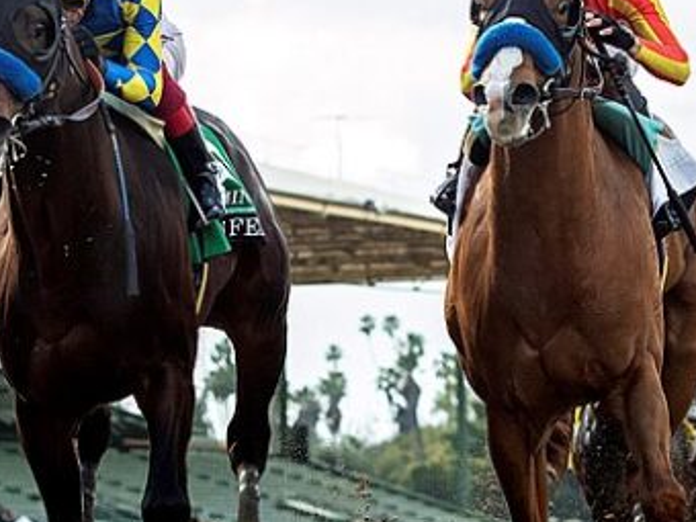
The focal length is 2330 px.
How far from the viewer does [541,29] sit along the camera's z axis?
7.36 meters

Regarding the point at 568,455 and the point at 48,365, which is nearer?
the point at 48,365

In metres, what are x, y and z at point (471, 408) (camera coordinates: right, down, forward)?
(3.81, 4.53, 71.63)

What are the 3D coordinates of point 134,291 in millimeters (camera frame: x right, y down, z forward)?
(-762, 109, 8284)

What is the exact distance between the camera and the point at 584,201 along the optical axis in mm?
7819

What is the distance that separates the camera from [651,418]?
7.80 meters

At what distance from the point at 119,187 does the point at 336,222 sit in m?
28.4

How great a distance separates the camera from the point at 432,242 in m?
39.7

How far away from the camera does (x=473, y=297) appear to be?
8073mm

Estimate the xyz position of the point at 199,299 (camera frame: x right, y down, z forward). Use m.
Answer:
(-0.58, 0.15, 9.14)

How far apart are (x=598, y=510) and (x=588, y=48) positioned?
3051mm

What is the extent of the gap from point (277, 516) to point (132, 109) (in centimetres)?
2880

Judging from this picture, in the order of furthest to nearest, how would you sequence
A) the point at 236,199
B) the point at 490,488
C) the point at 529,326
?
the point at 490,488 → the point at 236,199 → the point at 529,326

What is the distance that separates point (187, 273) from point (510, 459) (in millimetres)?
1446

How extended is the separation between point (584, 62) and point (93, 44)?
1949 mm

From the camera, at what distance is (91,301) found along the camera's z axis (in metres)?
8.24

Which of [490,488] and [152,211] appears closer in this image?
[152,211]

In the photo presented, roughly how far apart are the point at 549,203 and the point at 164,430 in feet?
5.33

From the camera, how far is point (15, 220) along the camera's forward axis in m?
8.31

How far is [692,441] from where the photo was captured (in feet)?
35.7

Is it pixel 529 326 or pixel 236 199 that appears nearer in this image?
pixel 529 326

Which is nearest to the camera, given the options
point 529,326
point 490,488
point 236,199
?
point 529,326

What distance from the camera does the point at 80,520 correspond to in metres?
8.72
